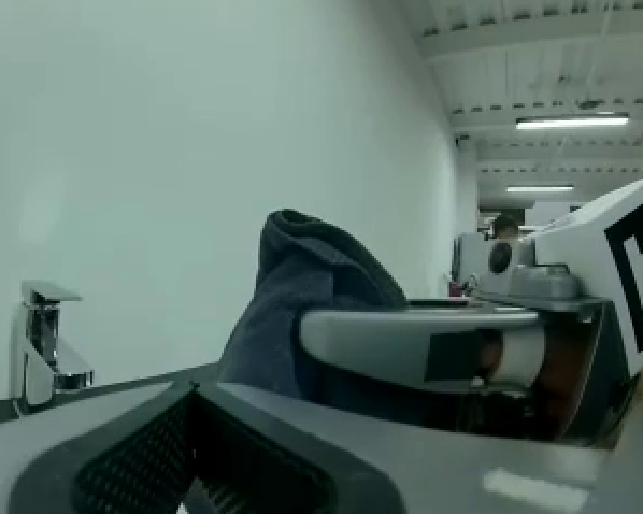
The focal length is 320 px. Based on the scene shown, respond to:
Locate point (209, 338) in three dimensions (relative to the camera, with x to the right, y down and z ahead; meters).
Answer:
(-0.212, 0.167, 0.613)

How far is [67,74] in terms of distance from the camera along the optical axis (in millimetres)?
307

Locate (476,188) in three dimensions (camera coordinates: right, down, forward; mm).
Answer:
(2110, -869, 4512)

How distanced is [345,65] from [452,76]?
2.477m

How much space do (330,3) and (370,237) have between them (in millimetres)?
911

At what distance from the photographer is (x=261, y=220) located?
2.399ft

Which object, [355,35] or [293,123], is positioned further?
[355,35]

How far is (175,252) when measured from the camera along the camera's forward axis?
0.516 m

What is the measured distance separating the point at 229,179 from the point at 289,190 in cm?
22.5

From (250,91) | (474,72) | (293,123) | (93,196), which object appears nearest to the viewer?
(93,196)

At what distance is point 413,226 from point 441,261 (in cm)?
126.3

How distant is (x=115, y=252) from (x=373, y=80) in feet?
4.501

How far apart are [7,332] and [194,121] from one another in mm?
471

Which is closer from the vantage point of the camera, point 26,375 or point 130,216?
point 26,375

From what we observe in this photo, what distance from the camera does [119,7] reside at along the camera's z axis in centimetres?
36.2

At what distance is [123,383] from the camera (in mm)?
436

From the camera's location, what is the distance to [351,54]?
1196mm

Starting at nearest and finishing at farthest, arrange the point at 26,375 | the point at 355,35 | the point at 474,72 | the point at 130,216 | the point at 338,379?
the point at 338,379 → the point at 26,375 → the point at 130,216 → the point at 355,35 → the point at 474,72

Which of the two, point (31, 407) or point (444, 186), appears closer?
point (31, 407)

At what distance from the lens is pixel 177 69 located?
1.590 ft

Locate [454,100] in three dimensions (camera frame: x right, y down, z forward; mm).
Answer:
(1562, -1656, 3543)

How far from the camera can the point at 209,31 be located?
546mm

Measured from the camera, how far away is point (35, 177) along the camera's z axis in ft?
0.946
